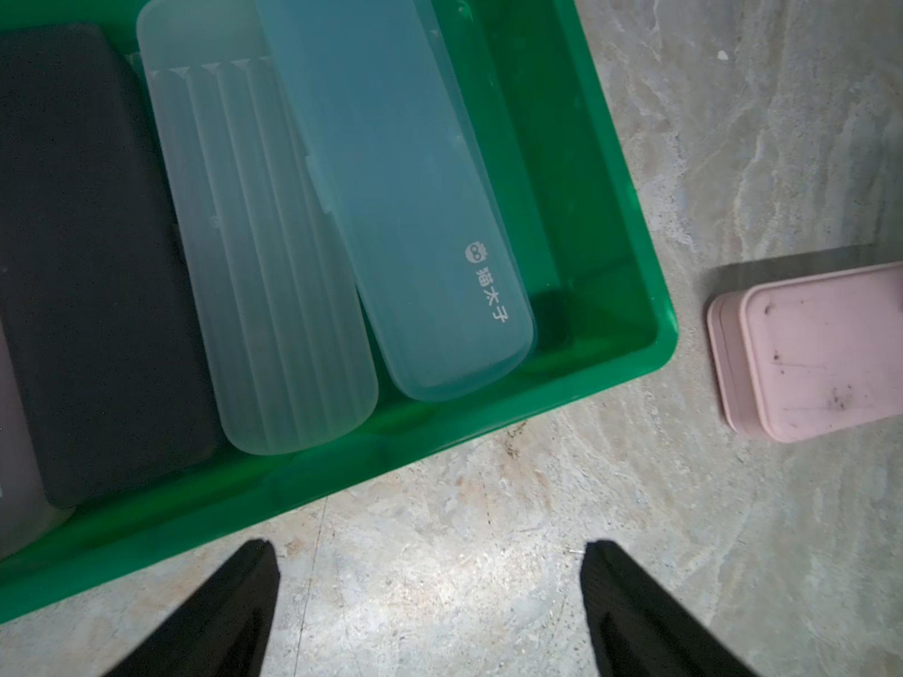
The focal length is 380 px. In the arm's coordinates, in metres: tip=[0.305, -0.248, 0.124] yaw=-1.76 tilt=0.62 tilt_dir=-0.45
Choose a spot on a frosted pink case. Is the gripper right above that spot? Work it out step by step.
Frosted pink case: at (833, 356)
Where the gripper would land: (393, 466)
Offset right in the picture ~ 0.266 m
Offset up in the picture ~ 0.057 m
Picture right, in the arm's axes = (cos(yaw), sin(yaw)) = (cos(-1.76), sin(-1.76)) = (-0.188, -0.982)
Picture up, in the arm's axes = (-sin(yaw), cos(yaw)) = (0.982, -0.188)
Move = offset right * picture right + offset up * picture up = 0.266 * (-0.188, -0.982) + 0.057 * (0.982, -0.188) = (0.006, -0.272) m
Target = tip + move = (0.305, -0.248) + (0.006, -0.272) = (0.311, -0.520) m
Length of the move = sqrt(0.006**2 + (-0.272)**2) = 0.272 m
Lined up (within 0.02 m)? 0.272 >= 0.02, so no
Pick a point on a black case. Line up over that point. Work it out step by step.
Black case: at (39, 90)
Where the gripper would land: (393, 466)
Offset right in the picture ~ -0.162 m
Offset up in the picture ~ 0.164 m
Picture right, in the arm's axes = (cos(yaw), sin(yaw)) = (cos(-1.76), sin(-1.76)) = (-0.188, -0.982)
Picture up, in the arm's axes = (-sin(yaw), cos(yaw)) = (0.982, -0.188)
Move = offset right * picture right + offset up * picture up = -0.162 * (-0.188, -0.982) + 0.164 * (0.982, -0.188) = (0.192, 0.128) m
Target = tip + move = (0.305, -0.248) + (0.192, 0.128) = (0.497, -0.120) m
Length of the move = sqrt(0.192**2 + 0.128**2) = 0.231 m
Lined up before moving (within 0.02 m)? 0.231 >= 0.02, so no
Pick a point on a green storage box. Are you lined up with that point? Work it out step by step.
Green storage box: at (539, 114)
Where the gripper would land: (393, 466)
Offset right in the picture ~ 0.080 m
Offset up in the picture ~ 0.185 m
Picture right, in the arm's axes = (cos(yaw), sin(yaw)) = (cos(-1.76), sin(-1.76)) = (-0.188, -0.982)
Picture up, in the arm's axes = (-sin(yaw), cos(yaw)) = (0.982, -0.188)
Move = offset right * picture right + offset up * picture up = 0.080 * (-0.188, -0.982) + 0.185 * (0.982, -0.188) = (0.167, -0.113) m
Target = tip + move = (0.305, -0.248) + (0.167, -0.113) = (0.472, -0.361) m
Length of the move = sqrt(0.167**2 + (-0.113)**2) = 0.202 m
Lined up (within 0.02 m)? 0.202 >= 0.02, so no
